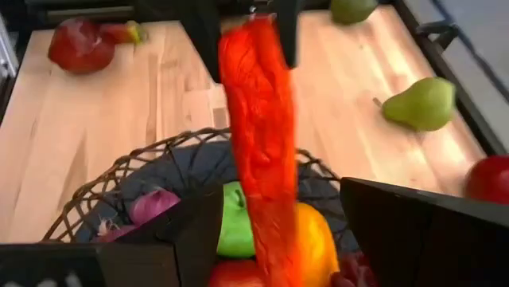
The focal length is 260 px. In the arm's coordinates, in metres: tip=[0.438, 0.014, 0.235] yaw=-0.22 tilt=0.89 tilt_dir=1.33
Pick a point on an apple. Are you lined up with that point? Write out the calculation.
Apple: pixel (235, 245)
Where the gripper would land if lowered vertically: (281, 194)
Offset right in the picture ≈ -0.029 m
Offset up in the picture ≈ 0.001 m
Picture right, in the arm's axes = (cos(yaw), sin(yaw)) = (cos(-0.22), sin(-0.22)) = (0.976, -0.218)
Picture up, in the arm's axes = (-sin(yaw), cos(yaw)) = (0.218, 0.976)
Move = offset right · picture right + offset up · picture up = -0.029 · (0.976, -0.218) + 0.001 · (0.218, 0.976) = (-0.028, 0.007) m
New position = tip + move = (0.438, 0.014) + (-0.028, 0.007) = (0.410, 0.021) m
Distance to move = √((-0.028)² + 0.007²) = 0.029 m
Lined up (within 0.02 m)? 0.029 ≥ 0.02, so no
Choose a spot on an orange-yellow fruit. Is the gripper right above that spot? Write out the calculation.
Orange-yellow fruit: pixel (320, 265)
Where the gripper would land if lowered vertically: (281, 194)
Offset right in the picture ≈ 0.050 m
Offset up in the picture ≈ -0.018 m
Picture right, in the arm's axes = (cos(yaw), sin(yaw)) = (cos(-0.22), sin(-0.22)) = (0.976, -0.218)
Picture up, in the arm's axes = (-sin(yaw), cos(yaw)) = (0.218, 0.976)
Move = offset right · picture right + offset up · picture up = 0.050 · (0.976, -0.218) + (-0.018) · (0.218, 0.976) = (0.045, -0.028) m
New position = tip + move = (0.438, 0.014) + (0.045, -0.028) = (0.483, -0.014) m
Distance to move = √(0.045² + (-0.028)²) = 0.053 m
Lined up (within 0.02 m)? 0.053 ≥ 0.02, so no
